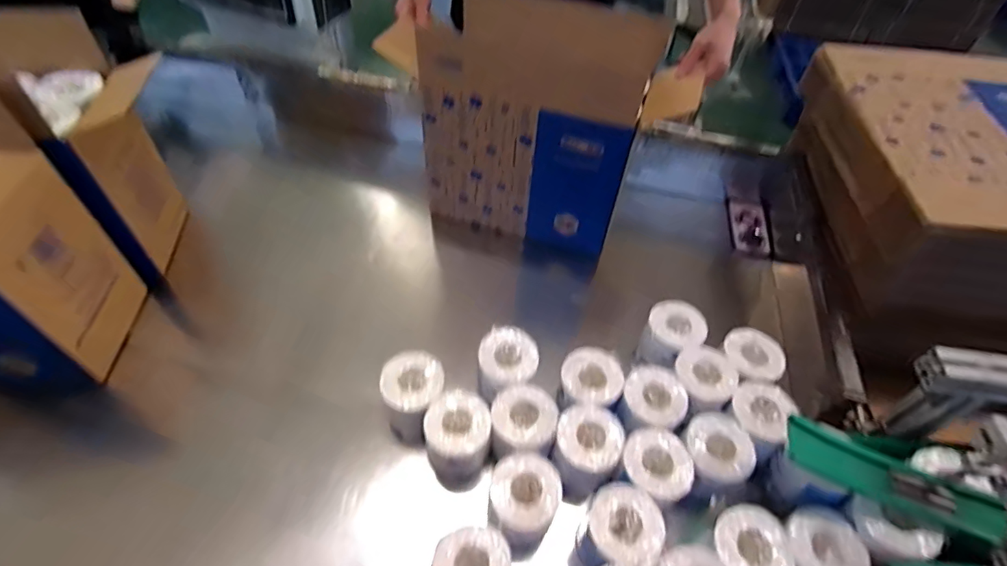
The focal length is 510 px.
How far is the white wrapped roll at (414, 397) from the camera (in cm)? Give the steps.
Opposite edges: (411, 350), (411, 446)
True span ≈ 15.4 cm
Apparent span = 446 - 350 = 96 px
Depth = focal length · true span / apparent span = 510 · 15.4 / 96 = 81.8 cm
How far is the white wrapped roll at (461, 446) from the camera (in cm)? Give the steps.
Opposite edges: (458, 388), (458, 491)
True span ≈ 16.0 cm
Apparent span = 491 - 388 = 103 px
Depth = focal length · true span / apparent span = 510 · 16.0 / 103 = 79.2 cm
